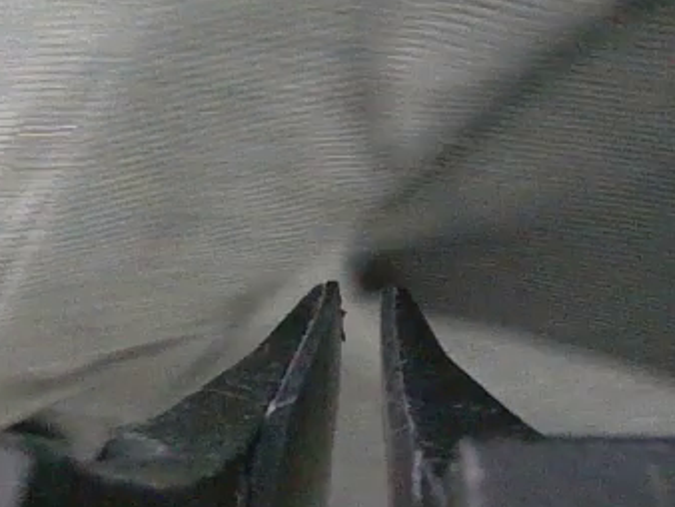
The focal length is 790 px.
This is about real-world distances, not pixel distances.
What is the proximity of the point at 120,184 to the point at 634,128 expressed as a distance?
0.246 ft

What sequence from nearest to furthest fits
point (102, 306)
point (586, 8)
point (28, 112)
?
point (586, 8)
point (28, 112)
point (102, 306)

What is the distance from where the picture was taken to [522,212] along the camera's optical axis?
4.68 inches

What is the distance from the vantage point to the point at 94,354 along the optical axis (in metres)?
0.157

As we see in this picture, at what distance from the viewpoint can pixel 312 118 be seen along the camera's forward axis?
0.107 metres

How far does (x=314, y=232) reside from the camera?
0.126m

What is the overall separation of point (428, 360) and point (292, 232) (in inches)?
1.33

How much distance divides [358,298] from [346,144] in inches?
1.61

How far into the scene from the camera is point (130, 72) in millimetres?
108

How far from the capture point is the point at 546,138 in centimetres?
10.8

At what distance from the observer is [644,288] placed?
117 mm

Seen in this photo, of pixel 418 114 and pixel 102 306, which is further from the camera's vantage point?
pixel 102 306

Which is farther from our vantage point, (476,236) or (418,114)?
(476,236)

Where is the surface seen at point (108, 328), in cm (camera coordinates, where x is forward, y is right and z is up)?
(14.9, -4.2, -1.4)

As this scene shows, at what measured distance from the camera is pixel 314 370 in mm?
115

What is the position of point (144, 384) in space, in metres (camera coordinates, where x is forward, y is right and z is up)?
(0.170, -0.040, -0.027)

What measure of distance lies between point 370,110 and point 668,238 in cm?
4.7

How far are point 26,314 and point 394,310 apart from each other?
0.227ft

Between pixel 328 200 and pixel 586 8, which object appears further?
pixel 328 200

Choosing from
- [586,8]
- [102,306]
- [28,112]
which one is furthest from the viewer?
[102,306]

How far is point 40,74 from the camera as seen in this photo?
0.113 m

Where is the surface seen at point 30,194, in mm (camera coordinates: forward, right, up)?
(126, -48, 9)
